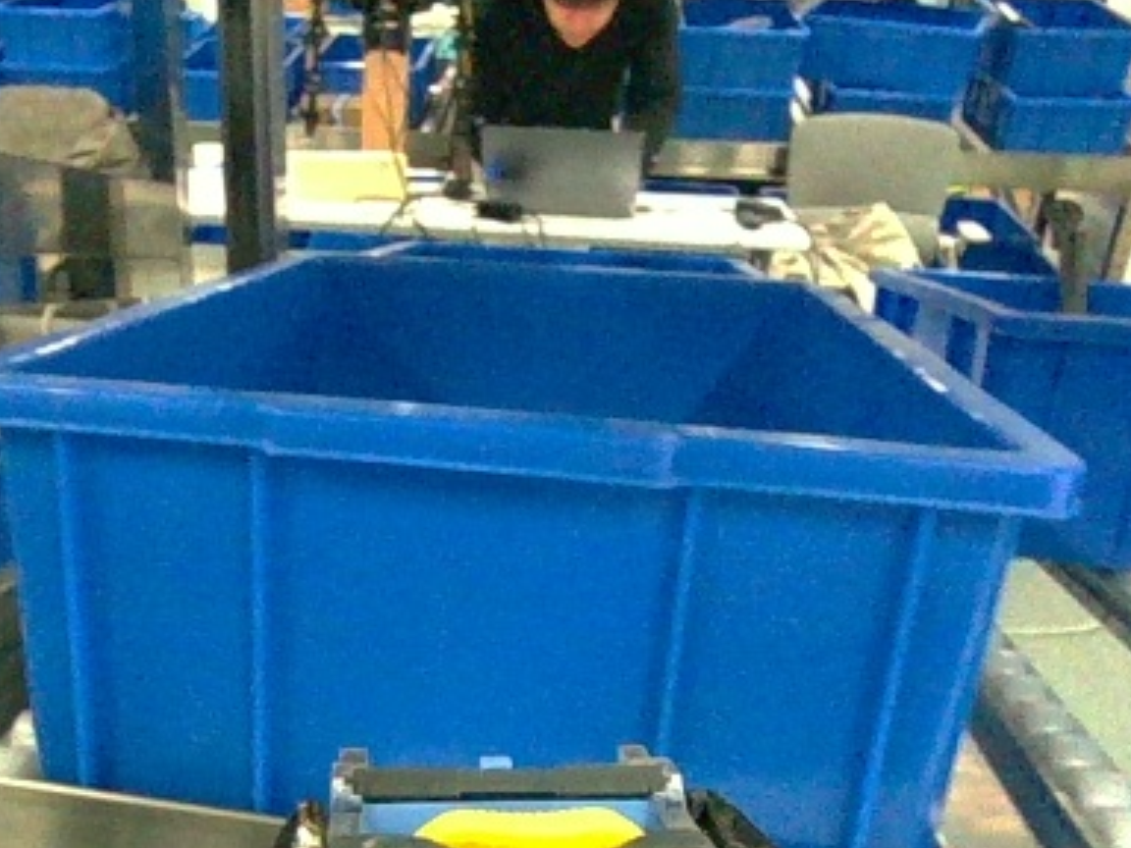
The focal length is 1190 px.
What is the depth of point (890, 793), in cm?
39.6
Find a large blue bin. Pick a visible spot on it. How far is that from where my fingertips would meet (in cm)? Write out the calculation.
Where the fingertips would meet: pixel (511, 838), depth ≈ 10.0 cm
Large blue bin: pixel (431, 513), depth ≈ 37.8 cm
Ahead = object depth - fingertip depth = 37.8 - 10.0 = 27.8 cm
Right of the fingertips ≈ -0.1 cm
Down from the fingertips ≈ -4.1 cm
Total distance = √(ahead² + right² + down²) = √(27.8² + (-0.1)² + (-4.1)²) = 28.1 cm
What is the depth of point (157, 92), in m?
1.026
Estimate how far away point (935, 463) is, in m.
0.353
